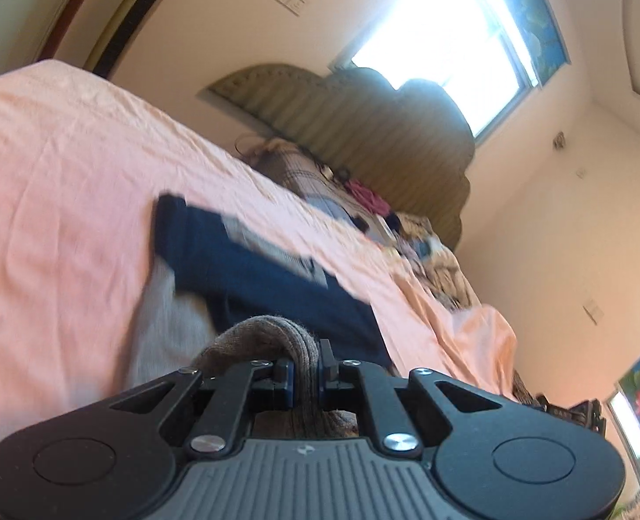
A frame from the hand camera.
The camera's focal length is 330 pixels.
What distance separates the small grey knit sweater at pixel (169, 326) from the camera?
Its depth is about 25.8 centimeters.
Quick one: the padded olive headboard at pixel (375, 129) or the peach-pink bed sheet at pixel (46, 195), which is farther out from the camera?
The farther one is the padded olive headboard.
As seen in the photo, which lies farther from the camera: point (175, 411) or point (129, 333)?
It would be point (129, 333).
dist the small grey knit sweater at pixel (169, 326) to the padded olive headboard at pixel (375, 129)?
It comes to 152.3 centimeters.
